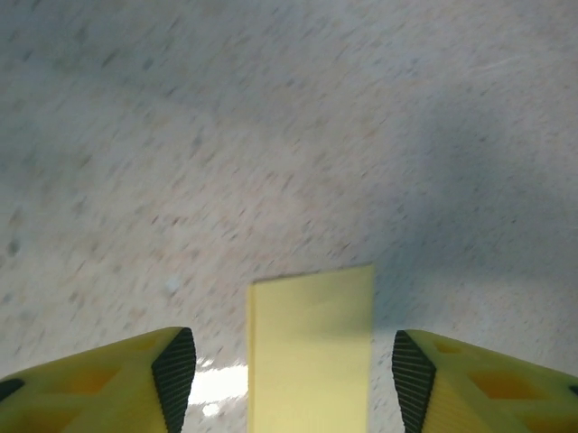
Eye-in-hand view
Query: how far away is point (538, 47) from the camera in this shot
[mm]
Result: The camera is 345 millimeters from point (538, 47).
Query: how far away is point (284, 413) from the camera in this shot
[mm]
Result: The camera is 214 millimeters from point (284, 413).
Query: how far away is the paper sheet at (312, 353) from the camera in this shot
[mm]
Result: The camera is 221 millimeters from the paper sheet at (312, 353).
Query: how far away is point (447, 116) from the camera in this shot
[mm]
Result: The camera is 275 millimeters from point (447, 116).
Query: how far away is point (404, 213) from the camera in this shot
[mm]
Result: The camera is 257 millimeters from point (404, 213).
